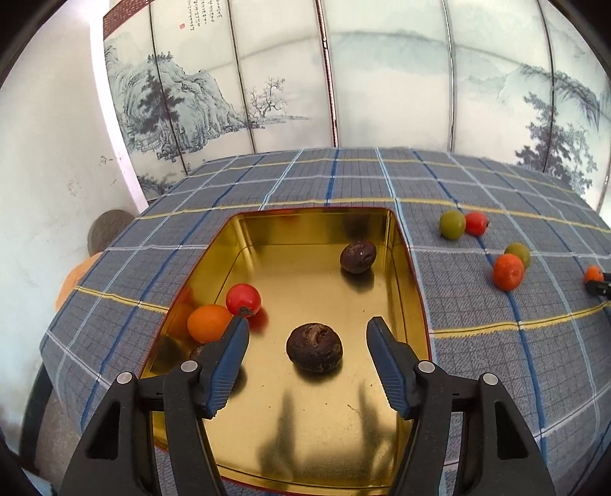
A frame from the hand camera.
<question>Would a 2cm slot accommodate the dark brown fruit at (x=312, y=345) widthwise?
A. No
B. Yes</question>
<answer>A. No</answer>
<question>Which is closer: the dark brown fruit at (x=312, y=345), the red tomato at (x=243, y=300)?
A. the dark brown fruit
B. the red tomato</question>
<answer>A. the dark brown fruit</answer>
